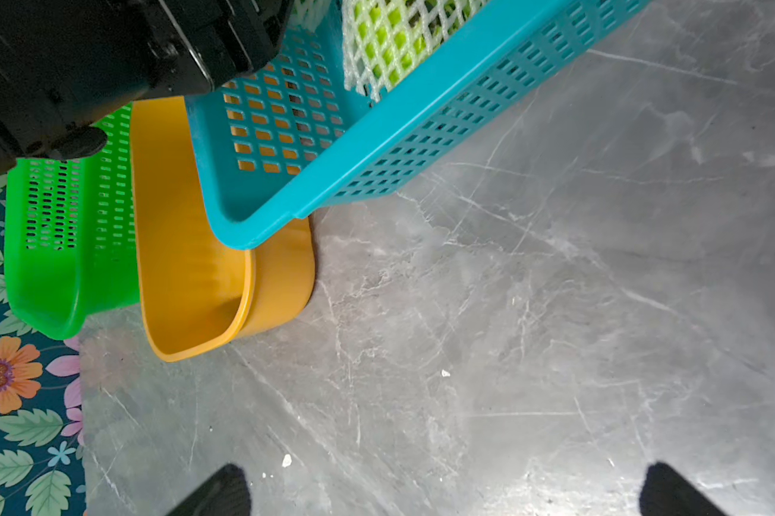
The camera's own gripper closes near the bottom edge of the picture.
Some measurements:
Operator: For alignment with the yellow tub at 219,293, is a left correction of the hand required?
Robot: yes
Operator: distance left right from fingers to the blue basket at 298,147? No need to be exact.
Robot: left: 9 centimeters
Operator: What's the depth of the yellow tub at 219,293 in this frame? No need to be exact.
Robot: 38 centimeters
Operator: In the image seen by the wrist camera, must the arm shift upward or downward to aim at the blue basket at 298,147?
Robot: up
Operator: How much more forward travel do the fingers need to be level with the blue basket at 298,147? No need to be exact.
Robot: 19 centimeters
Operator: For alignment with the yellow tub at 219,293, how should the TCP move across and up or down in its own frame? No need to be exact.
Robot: left: 21 centimeters and down: 11 centimeters
